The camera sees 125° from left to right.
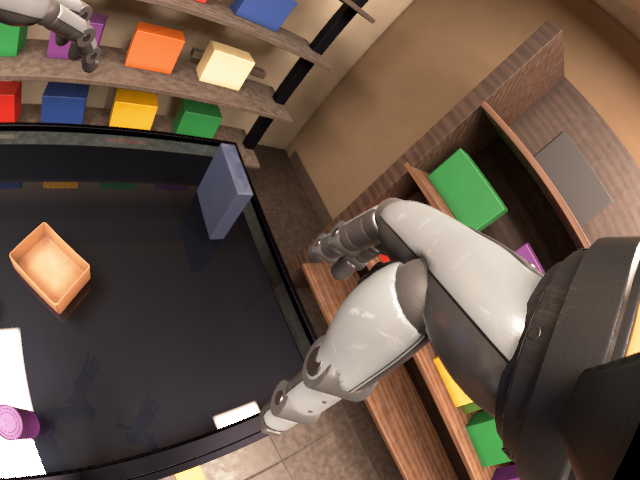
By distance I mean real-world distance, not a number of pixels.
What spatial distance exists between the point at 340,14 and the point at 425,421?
2.647 meters

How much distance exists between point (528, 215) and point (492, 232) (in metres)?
0.227

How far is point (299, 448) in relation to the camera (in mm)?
1483

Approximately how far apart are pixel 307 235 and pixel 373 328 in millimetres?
2607

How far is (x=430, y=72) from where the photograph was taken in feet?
6.631

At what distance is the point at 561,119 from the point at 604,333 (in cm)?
171.9

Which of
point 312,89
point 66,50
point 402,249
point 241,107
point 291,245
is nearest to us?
point 402,249

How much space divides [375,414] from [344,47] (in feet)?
9.589

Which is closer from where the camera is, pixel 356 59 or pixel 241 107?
pixel 241 107

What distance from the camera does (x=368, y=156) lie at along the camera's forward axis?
2517mm

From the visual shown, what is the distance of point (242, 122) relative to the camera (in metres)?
2.674

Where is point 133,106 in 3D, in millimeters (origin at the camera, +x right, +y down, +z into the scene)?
(-1090, -781, 1348)

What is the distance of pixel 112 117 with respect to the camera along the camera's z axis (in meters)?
1.324

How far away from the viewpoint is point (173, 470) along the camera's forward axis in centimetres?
42.2

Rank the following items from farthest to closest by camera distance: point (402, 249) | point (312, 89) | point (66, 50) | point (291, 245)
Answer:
point (312, 89), point (291, 245), point (66, 50), point (402, 249)

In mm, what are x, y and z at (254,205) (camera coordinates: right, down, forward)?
(-241, -127, 1054)

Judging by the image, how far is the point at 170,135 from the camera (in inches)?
37.76

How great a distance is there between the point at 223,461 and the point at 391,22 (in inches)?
142.11

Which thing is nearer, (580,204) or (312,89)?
(580,204)

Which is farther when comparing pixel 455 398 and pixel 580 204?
pixel 455 398

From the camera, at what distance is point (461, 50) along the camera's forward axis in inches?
70.98

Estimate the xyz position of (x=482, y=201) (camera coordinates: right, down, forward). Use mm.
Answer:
(710, -168, 1139)

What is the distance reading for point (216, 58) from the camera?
1.362m
